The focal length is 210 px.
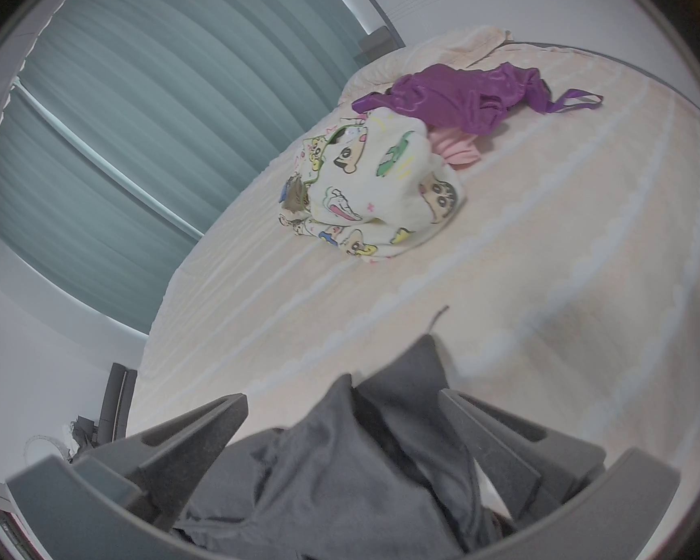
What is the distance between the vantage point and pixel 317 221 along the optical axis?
273mm

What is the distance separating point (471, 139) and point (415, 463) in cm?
30.4

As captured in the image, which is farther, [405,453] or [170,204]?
[170,204]

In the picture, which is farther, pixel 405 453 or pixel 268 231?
pixel 268 231

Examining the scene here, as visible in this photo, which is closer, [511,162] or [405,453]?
[405,453]

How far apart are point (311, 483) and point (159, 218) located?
6.015ft

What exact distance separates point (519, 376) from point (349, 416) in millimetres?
118

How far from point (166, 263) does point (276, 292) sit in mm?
1823

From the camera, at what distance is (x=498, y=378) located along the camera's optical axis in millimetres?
108

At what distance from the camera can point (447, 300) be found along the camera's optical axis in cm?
15.4

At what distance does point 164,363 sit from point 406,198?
2.433 feet

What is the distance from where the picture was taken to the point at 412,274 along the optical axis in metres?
0.182

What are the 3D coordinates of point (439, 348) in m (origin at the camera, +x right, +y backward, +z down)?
(0.064, -0.138, 0.048)

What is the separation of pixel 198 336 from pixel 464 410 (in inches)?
19.63

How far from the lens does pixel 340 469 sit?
11.9 cm

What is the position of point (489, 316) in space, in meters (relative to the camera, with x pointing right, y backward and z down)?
(0.098, -0.130, 0.024)

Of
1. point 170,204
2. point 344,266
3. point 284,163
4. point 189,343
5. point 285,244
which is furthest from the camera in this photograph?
point 170,204

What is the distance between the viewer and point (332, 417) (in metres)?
0.145

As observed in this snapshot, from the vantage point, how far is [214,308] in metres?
0.394

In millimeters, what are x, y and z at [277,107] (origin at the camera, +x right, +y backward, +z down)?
(-435, -1042, -1083)

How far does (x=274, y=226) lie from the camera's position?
0.422 m

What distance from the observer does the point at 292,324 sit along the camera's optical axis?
23.3 cm

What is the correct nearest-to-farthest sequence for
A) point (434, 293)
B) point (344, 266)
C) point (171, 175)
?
1. point (434, 293)
2. point (344, 266)
3. point (171, 175)
